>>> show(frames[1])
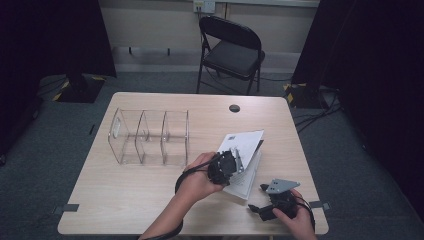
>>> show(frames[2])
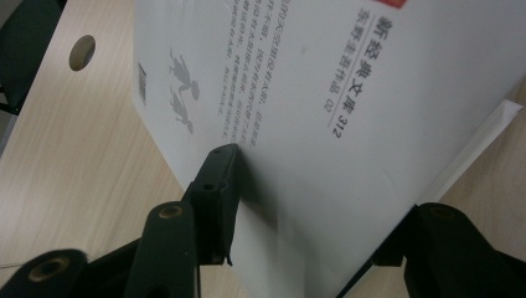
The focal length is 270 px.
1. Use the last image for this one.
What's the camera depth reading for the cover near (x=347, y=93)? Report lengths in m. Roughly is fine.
The depth of the cover near (x=347, y=93) is 0.07 meters.
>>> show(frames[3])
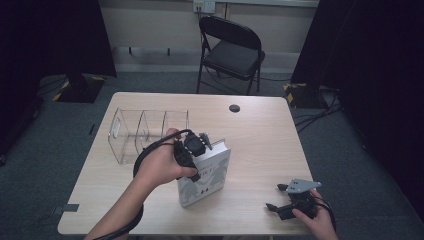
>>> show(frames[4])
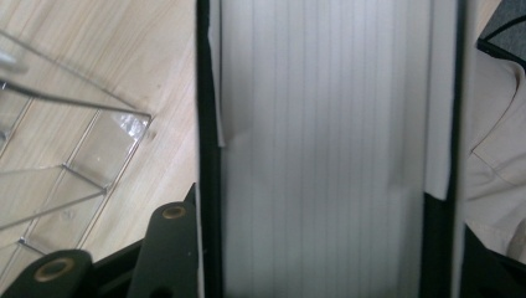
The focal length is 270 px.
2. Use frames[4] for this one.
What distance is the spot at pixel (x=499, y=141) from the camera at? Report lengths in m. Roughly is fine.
The z-distance from the camera to the spot at pixel (x=499, y=141) is 0.33 meters.
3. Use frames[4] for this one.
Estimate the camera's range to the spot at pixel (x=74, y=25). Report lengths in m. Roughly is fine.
Relative to the camera, the spot at pixel (x=74, y=25) sits at a depth of 0.24 meters.
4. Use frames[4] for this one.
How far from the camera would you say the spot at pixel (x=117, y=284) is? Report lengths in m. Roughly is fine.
The range from the camera to the spot at pixel (x=117, y=284) is 0.07 meters.
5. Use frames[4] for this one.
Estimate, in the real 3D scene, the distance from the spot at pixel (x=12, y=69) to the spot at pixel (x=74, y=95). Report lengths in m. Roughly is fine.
The segment joining the spot at pixel (x=12, y=69) and the spot at pixel (x=74, y=95) has a length of 0.06 meters.
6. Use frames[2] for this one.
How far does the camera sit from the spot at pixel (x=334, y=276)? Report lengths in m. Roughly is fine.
The spot at pixel (x=334, y=276) is at a depth of 0.08 meters.
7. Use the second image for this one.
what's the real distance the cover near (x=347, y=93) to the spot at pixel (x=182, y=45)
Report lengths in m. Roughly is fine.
The actual distance between the cover near (x=347, y=93) and the spot at pixel (x=182, y=45) is close to 0.11 meters.
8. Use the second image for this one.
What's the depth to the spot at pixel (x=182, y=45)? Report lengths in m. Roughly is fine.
The depth of the spot at pixel (x=182, y=45) is 0.15 meters.
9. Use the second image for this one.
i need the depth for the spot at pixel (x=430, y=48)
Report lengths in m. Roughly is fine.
Along the camera's viewing axis, the spot at pixel (x=430, y=48) is 0.05 meters out.
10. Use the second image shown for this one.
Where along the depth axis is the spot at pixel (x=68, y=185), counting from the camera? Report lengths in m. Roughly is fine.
The spot at pixel (x=68, y=185) sits 0.30 meters from the camera.
